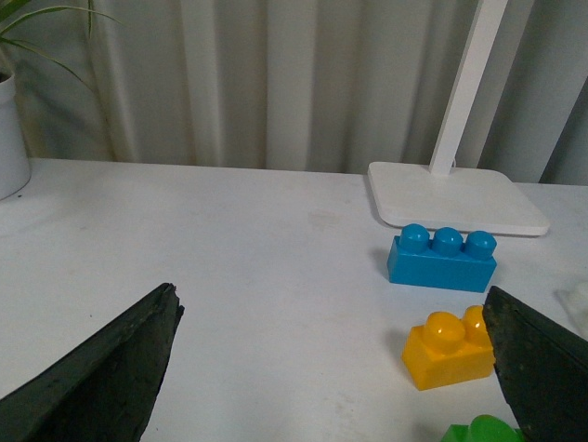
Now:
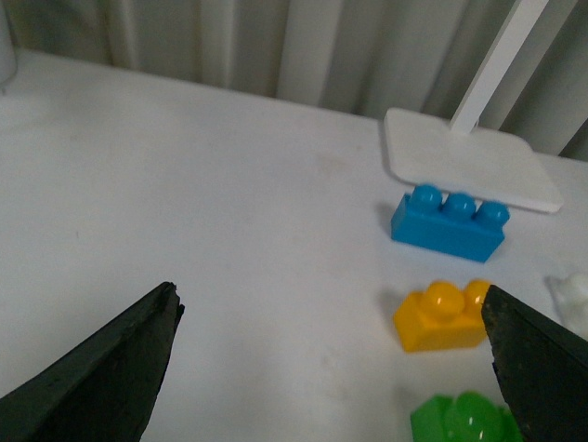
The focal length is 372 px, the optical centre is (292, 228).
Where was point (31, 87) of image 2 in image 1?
[43, 189]
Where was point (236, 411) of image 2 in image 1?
out of view
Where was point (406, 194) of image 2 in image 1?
[395, 237]
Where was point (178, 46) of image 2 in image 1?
[172, 136]
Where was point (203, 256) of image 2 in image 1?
[212, 321]
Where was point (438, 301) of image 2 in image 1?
[439, 330]
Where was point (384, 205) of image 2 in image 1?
[378, 250]
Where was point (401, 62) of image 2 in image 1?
[375, 121]
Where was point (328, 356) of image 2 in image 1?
[342, 403]
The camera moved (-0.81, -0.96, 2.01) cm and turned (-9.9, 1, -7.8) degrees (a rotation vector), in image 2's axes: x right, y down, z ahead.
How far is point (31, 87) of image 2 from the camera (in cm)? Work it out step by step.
Same point in image 1: (43, 189)
Lens distortion: small
Corrected for the turn = (43, 189) rotated by (9.9, -1, 7.8) degrees = (35, 85)
Parallax in x = 35 - 31 = 4 px, too small to triangulate
Depth by eye ≈ 45.7 cm
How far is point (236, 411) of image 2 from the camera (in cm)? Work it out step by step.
Same point in image 1: out of view, so can't triangulate
Depth by eye ≈ 22.5 cm
